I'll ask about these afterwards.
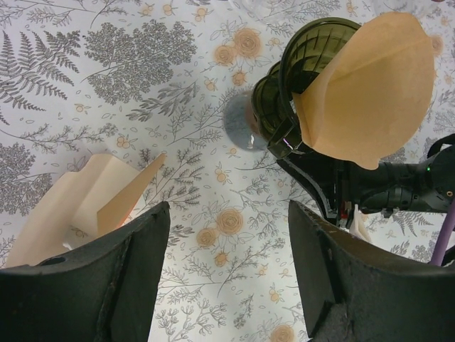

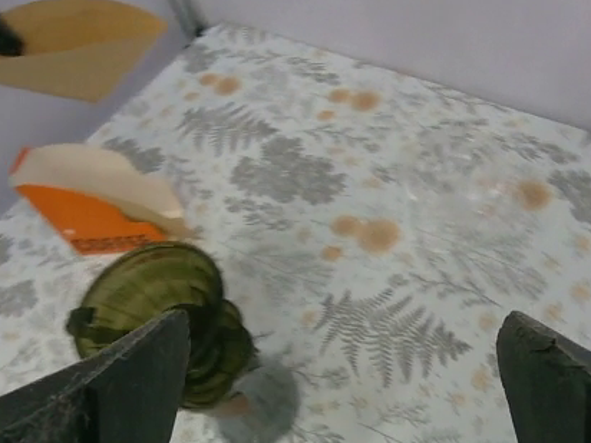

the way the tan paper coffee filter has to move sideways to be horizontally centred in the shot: right.
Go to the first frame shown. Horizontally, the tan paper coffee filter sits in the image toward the right.
